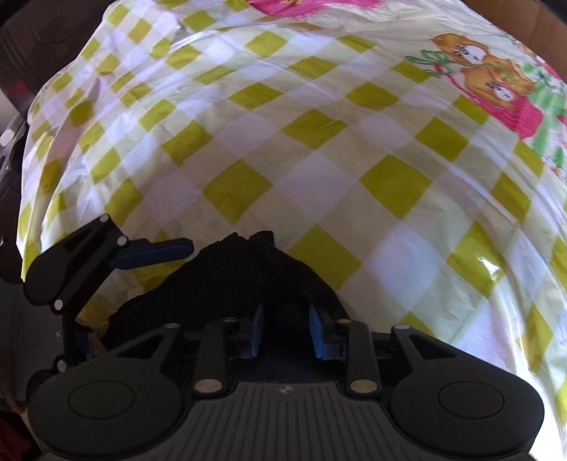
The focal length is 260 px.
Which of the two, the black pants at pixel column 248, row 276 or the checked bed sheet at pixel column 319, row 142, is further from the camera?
It would be the checked bed sheet.
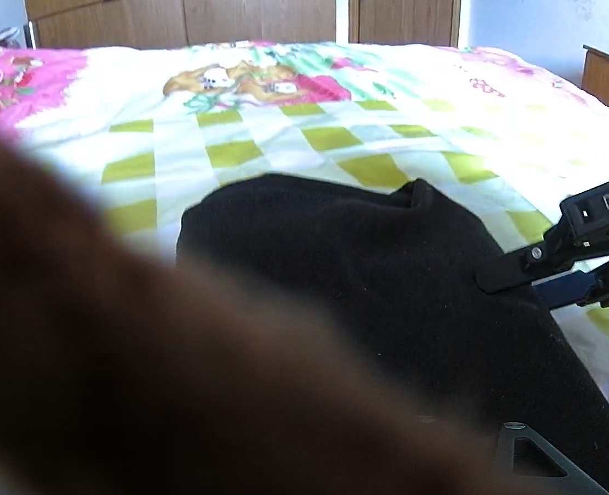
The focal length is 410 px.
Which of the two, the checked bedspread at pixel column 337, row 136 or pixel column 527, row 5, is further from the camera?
It would be pixel column 527, row 5.
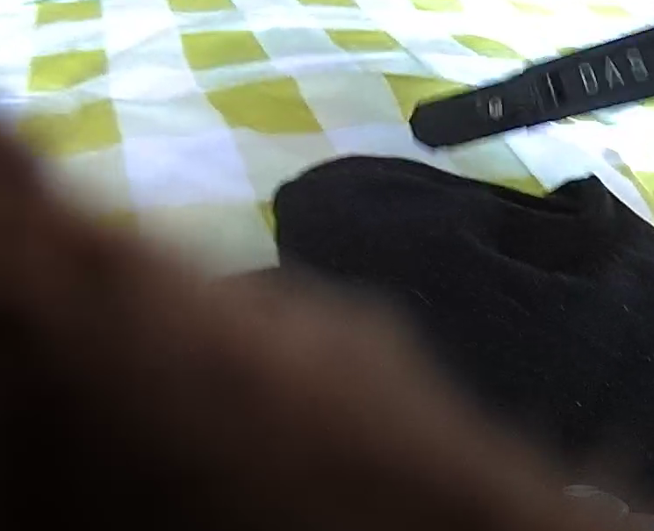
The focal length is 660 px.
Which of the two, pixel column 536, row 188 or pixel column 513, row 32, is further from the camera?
It would be pixel column 513, row 32.
